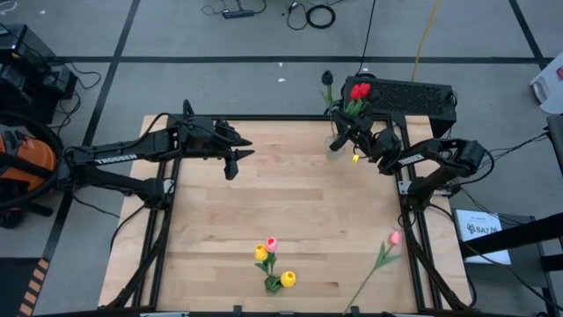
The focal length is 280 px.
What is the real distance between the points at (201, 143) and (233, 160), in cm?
9.7
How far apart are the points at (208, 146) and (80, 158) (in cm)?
29.1
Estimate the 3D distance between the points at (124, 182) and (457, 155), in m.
0.913
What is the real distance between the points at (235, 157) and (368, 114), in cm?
45.8
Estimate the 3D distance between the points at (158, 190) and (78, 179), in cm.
25.5
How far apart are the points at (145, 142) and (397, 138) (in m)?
0.690
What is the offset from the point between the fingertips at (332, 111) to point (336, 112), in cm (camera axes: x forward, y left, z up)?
-0.6, -1.1, -0.4
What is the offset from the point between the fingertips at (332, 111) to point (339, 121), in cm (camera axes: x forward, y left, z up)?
-1.9, -1.6, -3.5
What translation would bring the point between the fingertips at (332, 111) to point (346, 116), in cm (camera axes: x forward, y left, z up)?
-1.0, -4.1, -1.9
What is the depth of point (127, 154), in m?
0.672
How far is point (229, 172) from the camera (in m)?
0.741
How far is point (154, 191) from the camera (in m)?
0.895
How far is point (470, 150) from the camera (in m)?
0.675
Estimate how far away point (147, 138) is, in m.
0.686
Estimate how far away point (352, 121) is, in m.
0.916
